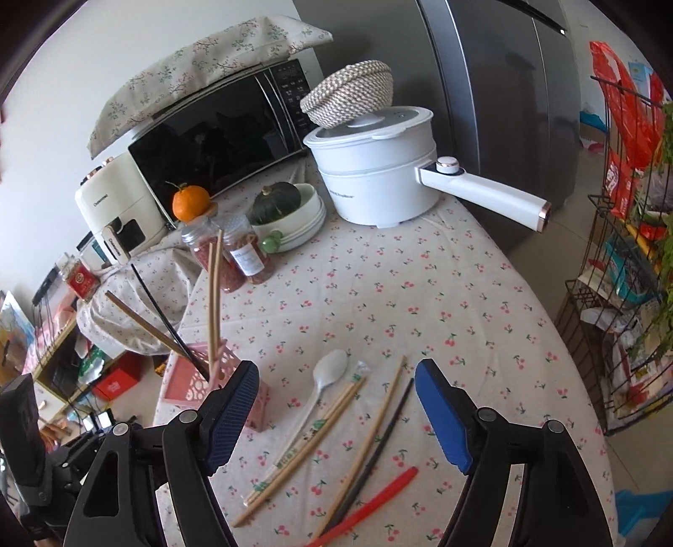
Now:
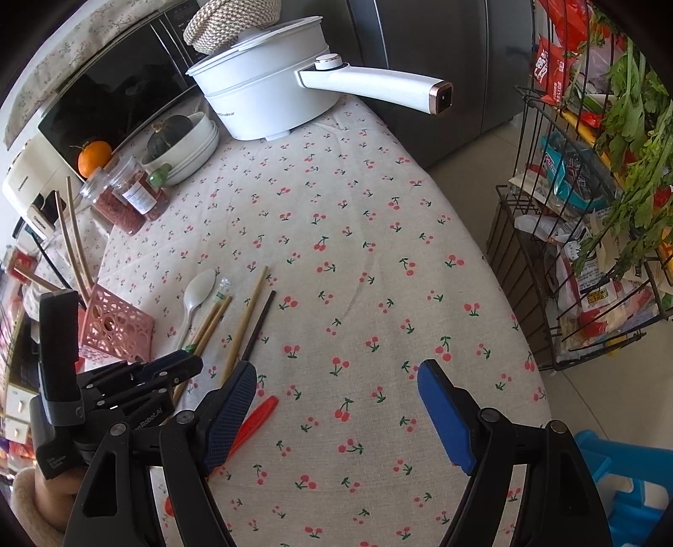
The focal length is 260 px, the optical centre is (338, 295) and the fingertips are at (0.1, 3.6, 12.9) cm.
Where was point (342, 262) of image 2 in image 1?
[470, 357]
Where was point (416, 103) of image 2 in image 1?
[525, 220]
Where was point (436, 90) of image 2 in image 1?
[545, 213]
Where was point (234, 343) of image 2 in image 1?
[375, 422]
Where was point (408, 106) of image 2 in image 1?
[518, 221]
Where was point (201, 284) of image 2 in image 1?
[333, 364]
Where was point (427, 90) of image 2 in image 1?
[537, 211]
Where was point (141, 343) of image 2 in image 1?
[256, 408]
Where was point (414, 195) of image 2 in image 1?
[518, 301]
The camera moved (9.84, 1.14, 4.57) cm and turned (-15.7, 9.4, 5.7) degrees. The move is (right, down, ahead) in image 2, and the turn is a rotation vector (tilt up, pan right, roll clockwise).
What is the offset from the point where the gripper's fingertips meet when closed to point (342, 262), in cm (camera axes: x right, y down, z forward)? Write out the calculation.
Same point in image 1: (470, 357)
Lens distortion: too large to triangulate
Depth ≈ 23.2 cm
Right of the camera = (x - centre x) × depth / focal length = (342 - 338) × 23.2 / 260 = 0.4 cm
Down from the camera = (y - centre y) × depth / focal length = (262 - 295) × 23.2 / 260 = -2.9 cm
From the fingertips = (right, down, depth) - fingertips = (0.4, -2.9, 23.2) - (0.1, 3.6, 12.9) = (0.3, -6.5, 10.3) cm
Is that point where the fingertips would close? no
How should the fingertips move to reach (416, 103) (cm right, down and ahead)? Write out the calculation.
Same point in image 1: (525, 220)
Lens distortion: too large to triangulate
Depth ≈ 19.4 cm
Right of the camera ≈ 7.6 cm
Down from the camera ≈ -18.8 cm
From the fingertips = (right, down, depth) - fingertips = (7.6, -18.8, 19.4) - (0.1, 3.6, 12.9) = (7.5, -22.4, 6.5) cm
Is that point where the fingertips would close? no
